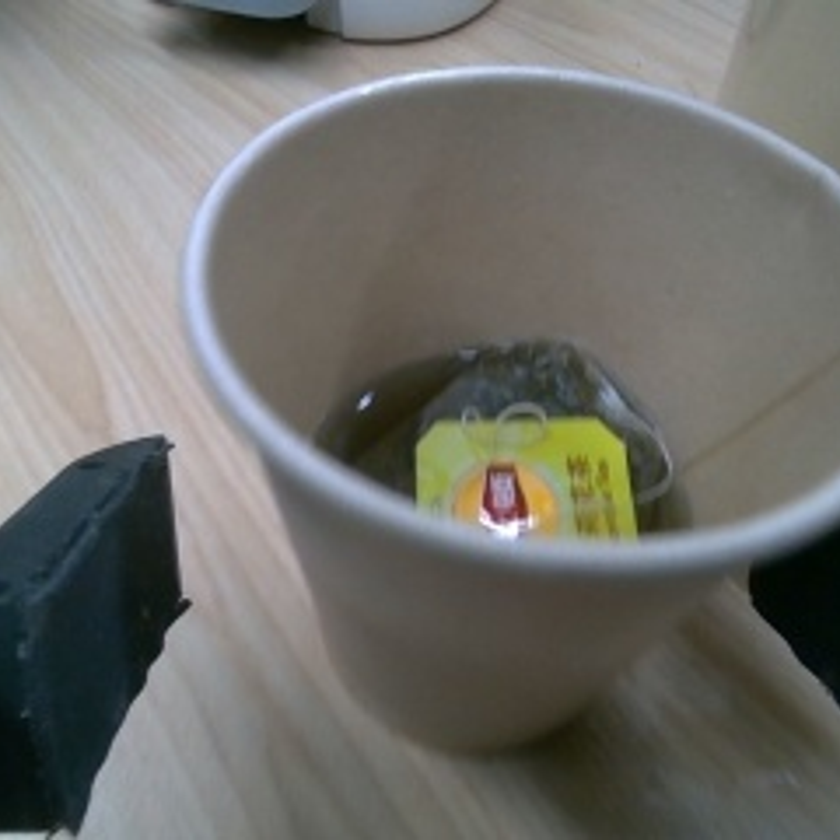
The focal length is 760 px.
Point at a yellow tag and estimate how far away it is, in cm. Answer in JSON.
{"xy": [561, 467], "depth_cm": 11.4}
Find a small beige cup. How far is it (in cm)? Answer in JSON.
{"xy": [463, 208], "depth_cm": 11.2}
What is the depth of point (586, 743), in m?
0.13
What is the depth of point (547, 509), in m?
0.11
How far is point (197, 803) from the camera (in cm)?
11.7
